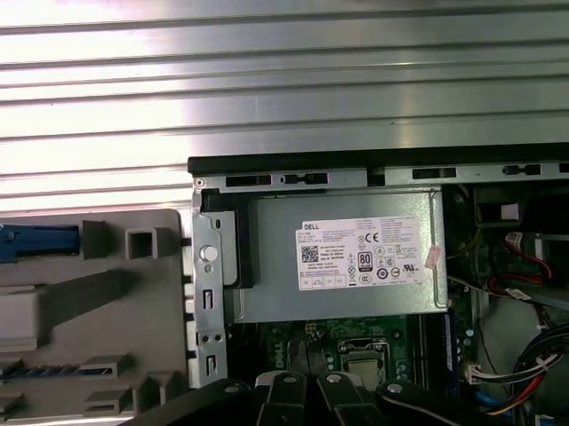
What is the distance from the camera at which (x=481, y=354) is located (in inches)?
14.13

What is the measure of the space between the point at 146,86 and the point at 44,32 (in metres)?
0.126

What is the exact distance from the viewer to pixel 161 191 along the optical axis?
375 mm

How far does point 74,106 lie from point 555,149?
0.431 metres

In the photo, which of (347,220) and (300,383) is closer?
(300,383)

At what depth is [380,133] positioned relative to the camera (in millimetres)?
381

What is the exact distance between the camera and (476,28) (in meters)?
0.385

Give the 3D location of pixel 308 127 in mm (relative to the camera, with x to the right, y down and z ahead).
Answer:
(27, -98, 380)

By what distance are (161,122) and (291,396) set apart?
0.347 meters

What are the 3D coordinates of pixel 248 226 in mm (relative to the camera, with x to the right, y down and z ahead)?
(-20, 5, 208)

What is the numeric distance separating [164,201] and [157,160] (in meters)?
0.045

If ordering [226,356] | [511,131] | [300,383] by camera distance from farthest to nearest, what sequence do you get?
[511,131] → [226,356] → [300,383]

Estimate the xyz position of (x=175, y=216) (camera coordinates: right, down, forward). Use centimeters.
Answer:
(-11.3, -0.1, 37.1)

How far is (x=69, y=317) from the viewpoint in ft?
0.900

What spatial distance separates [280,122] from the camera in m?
0.379

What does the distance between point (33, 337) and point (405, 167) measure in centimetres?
26.1

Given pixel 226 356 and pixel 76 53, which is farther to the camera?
pixel 76 53

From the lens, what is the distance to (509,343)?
1.196ft

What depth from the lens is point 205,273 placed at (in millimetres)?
204

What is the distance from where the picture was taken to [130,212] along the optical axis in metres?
0.370

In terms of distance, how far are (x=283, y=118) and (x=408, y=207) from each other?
205mm

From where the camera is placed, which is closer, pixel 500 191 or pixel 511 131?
pixel 500 191

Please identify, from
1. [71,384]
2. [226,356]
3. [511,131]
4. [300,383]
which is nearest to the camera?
[300,383]
